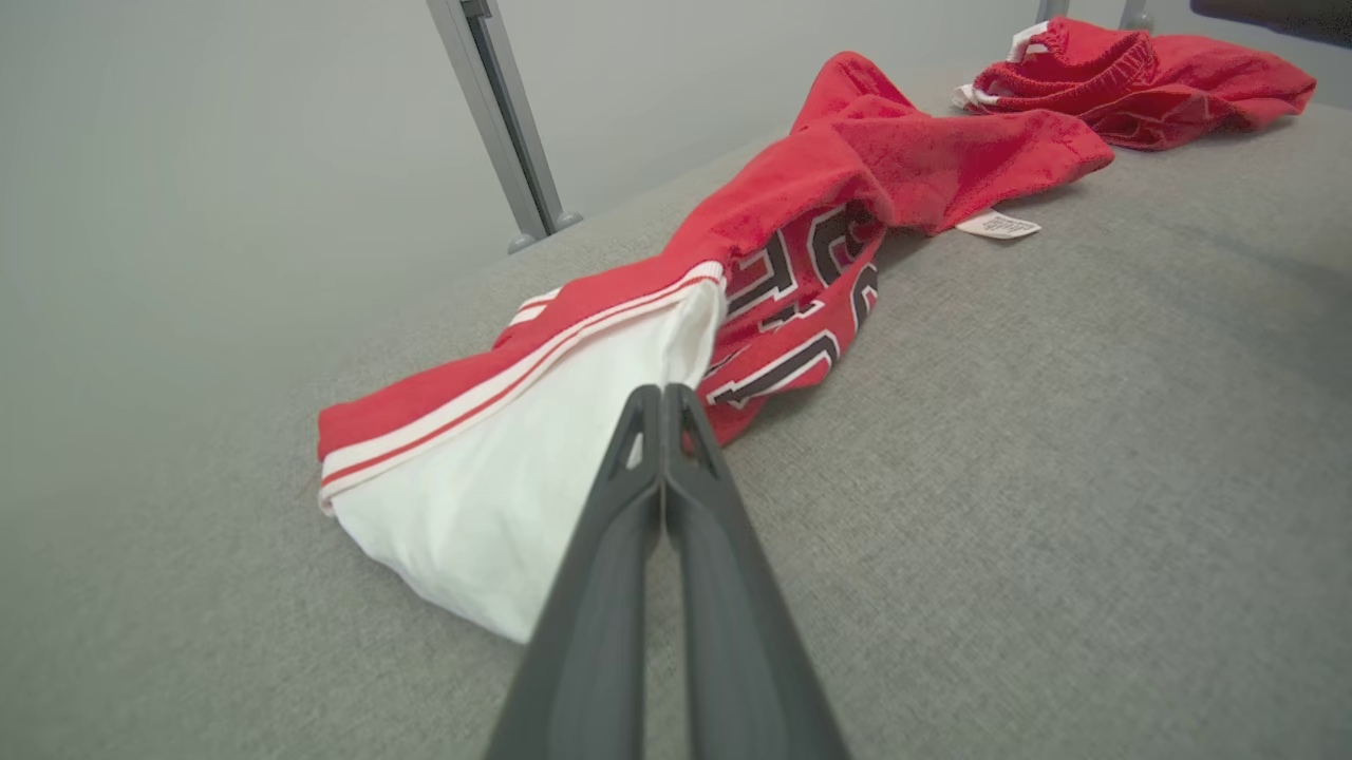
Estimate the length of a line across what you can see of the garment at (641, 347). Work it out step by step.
True span ≈ 29.0 cm
Edge pixels: (380, 561), (926, 115)
Span in the image = sqrt((926 - 380)^2 + (561 - 115)^2) = 705 px
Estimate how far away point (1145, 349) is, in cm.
19.3
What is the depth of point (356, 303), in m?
0.580
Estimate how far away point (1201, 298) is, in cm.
20.7
